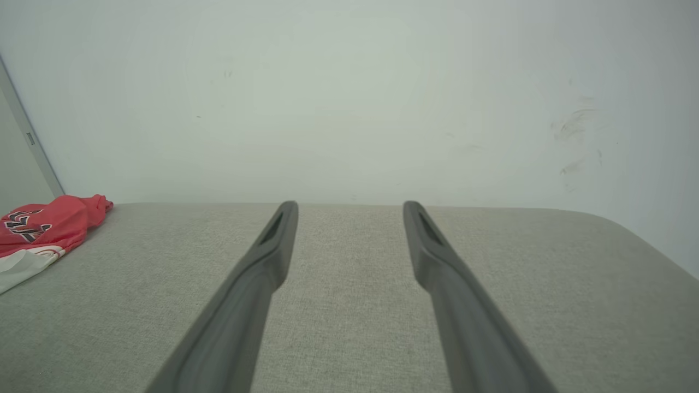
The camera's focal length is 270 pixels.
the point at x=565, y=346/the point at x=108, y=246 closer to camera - The point at x=565, y=346.
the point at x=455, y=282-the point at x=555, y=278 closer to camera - The point at x=455, y=282.
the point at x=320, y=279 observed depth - 30.9 cm.
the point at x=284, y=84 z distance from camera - 59.9 cm.
